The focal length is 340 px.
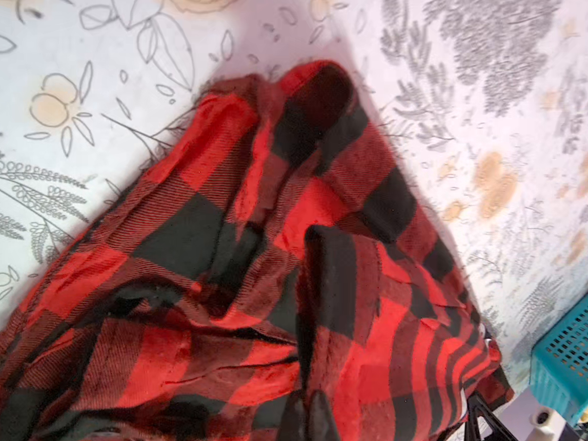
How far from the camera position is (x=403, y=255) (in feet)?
0.744

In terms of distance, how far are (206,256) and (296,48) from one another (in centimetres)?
9.9

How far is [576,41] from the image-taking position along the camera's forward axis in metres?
0.231

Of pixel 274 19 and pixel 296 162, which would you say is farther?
pixel 296 162

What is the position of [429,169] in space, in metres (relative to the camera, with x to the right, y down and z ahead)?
(0.092, -0.032, 0.227)

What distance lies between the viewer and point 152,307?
0.169 meters

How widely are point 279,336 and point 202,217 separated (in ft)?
0.305

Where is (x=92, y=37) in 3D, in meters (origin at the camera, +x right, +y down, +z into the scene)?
(-0.066, -0.056, 0.114)

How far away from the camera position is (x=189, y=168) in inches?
5.63

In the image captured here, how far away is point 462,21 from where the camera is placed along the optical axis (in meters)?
0.178

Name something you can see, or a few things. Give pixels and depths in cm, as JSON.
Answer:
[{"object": "shirt", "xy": [203, 294], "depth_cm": 17.9}]

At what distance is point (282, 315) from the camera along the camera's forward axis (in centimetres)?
20.1

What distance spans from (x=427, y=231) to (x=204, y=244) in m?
0.153

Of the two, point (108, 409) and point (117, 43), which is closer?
point (117, 43)

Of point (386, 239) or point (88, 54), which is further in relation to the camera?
point (386, 239)

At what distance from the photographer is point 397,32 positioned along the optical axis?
163 millimetres

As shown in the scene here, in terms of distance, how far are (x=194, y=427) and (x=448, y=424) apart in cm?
27.3

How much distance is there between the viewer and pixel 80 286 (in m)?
0.151
